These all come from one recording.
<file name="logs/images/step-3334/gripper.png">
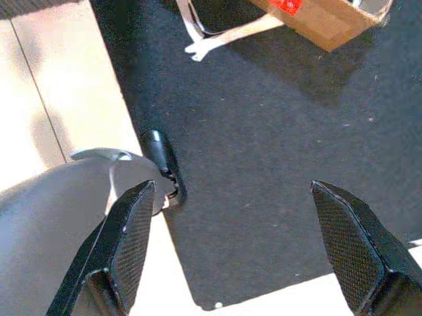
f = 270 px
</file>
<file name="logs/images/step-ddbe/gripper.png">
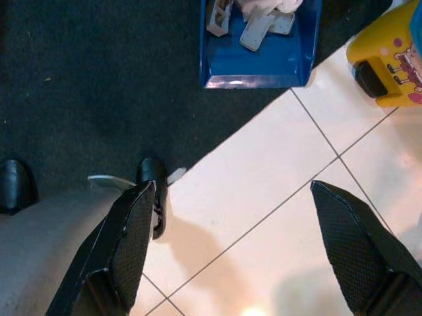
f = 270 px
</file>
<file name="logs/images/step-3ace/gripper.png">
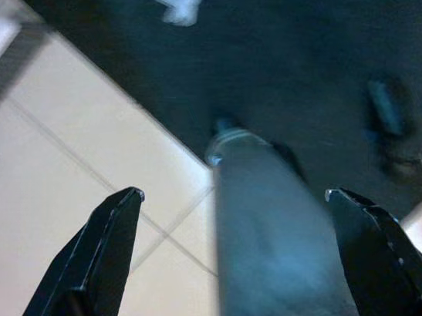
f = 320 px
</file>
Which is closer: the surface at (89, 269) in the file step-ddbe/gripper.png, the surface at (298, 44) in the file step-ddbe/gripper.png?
The surface at (89, 269) in the file step-ddbe/gripper.png, I think.
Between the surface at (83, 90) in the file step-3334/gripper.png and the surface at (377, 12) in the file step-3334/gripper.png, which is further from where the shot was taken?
Looks like the surface at (83, 90) in the file step-3334/gripper.png.
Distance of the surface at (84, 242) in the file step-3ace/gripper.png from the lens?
That's 77 mm.
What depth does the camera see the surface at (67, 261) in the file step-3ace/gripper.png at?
73 mm or so.
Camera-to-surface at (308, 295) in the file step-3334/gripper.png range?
Looks like 685 mm.
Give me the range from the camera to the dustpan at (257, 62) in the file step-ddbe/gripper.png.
About 638 mm.
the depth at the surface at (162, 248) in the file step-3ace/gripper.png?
The depth is 734 mm.
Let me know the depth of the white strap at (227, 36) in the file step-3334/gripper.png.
It's roughly 579 mm from the lens.
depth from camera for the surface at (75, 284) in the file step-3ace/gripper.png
The camera is 66 mm from the surface at (75, 284) in the file step-3ace/gripper.png.
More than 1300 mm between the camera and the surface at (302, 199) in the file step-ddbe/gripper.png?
No.
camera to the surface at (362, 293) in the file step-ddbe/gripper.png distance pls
78 mm from the camera.
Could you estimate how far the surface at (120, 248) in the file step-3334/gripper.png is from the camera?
Around 75 mm.
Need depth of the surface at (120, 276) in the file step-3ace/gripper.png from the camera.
About 87 mm.
